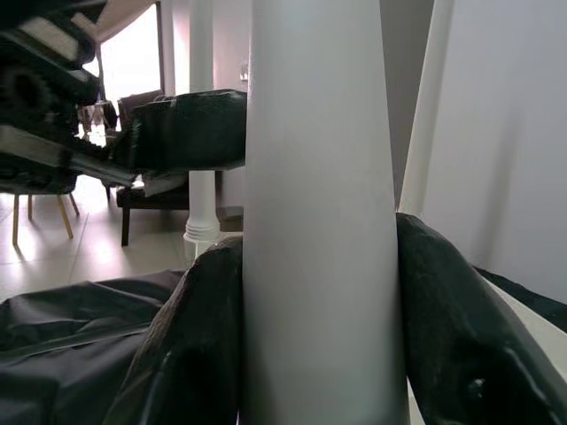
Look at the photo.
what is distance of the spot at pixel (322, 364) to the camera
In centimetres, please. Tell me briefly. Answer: Somewhere near 6.7 cm.
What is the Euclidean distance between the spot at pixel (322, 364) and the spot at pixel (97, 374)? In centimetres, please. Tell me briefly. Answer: roughly 28.4 cm
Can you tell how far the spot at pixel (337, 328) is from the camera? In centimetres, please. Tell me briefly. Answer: 6.8 cm.
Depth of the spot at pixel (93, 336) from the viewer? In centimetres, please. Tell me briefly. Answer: Around 32.2 cm.
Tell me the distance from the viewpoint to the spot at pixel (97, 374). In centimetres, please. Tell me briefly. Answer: 27.9 cm.
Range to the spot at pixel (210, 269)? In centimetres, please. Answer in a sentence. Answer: I'd estimate 7.1 cm.
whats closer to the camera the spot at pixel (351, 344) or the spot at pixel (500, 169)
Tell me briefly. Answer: The spot at pixel (351, 344), by the look of it.
